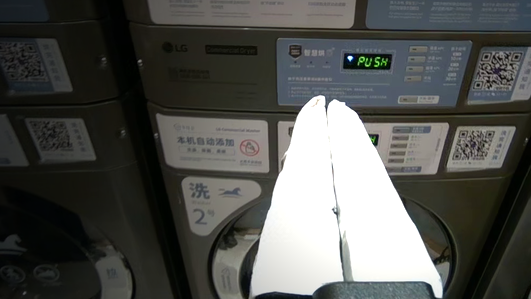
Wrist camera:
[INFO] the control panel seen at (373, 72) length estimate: 27.6 centimetres
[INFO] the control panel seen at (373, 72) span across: 10.1 centimetres
